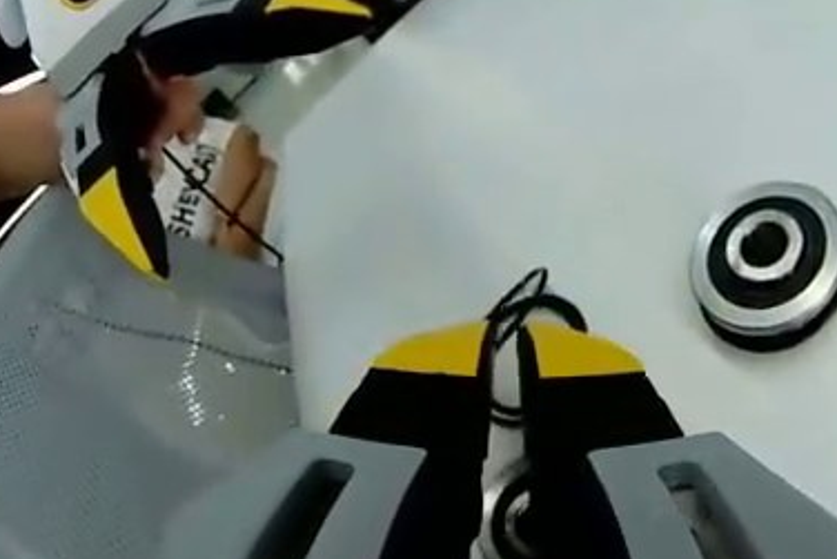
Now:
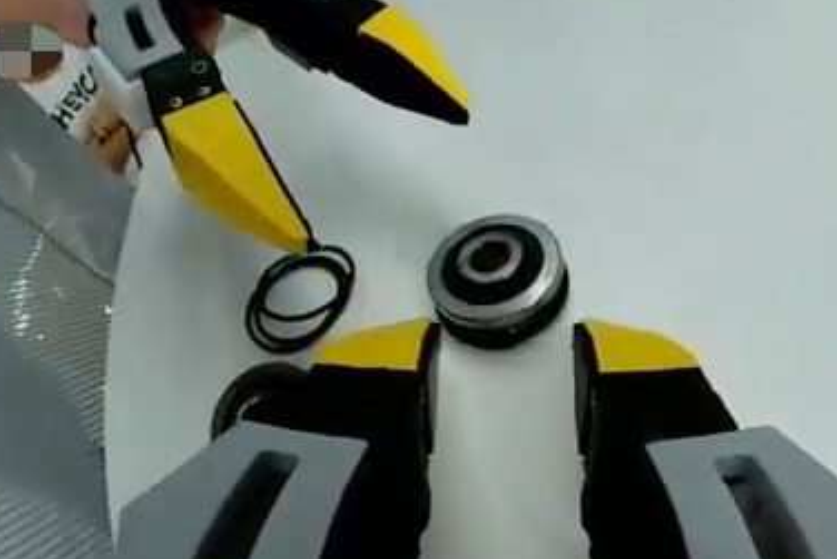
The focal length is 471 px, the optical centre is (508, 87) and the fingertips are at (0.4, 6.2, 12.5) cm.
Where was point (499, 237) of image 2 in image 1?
[771, 216]
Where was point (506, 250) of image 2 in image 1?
[782, 234]
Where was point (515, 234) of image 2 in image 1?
[789, 211]
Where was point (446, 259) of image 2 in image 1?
[710, 254]
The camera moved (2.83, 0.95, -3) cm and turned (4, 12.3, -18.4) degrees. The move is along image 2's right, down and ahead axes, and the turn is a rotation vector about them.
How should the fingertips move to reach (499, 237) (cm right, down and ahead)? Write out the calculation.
In image 1: (771, 216)
Lens distortion: too large to triangulate
Depth by eye ≈ 14.2 cm
Right of the camera ≈ -0.3 cm
Down from the camera ≈ 4.7 cm
Offset = (right, down, depth) - fingertips = (-0.3, 4.7, 14.2) - (0.4, 6.2, 12.5) = (-0.7, -1.5, 1.7) cm
If I closed now, would that point be between the fingertips? no
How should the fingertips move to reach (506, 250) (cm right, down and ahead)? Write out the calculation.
In image 1: (782, 234)
Lens distortion: too large to triangulate
Depth by eye ≈ 13.7 cm
Right of the camera ≈ -0.1 cm
Down from the camera ≈ 4.9 cm
Offset = (right, down, depth) - fingertips = (-0.1, 4.9, 13.7) - (0.4, 6.2, 12.5) = (-0.5, -1.3, 1.2) cm
If I closed now, would that point be between the fingertips? maybe
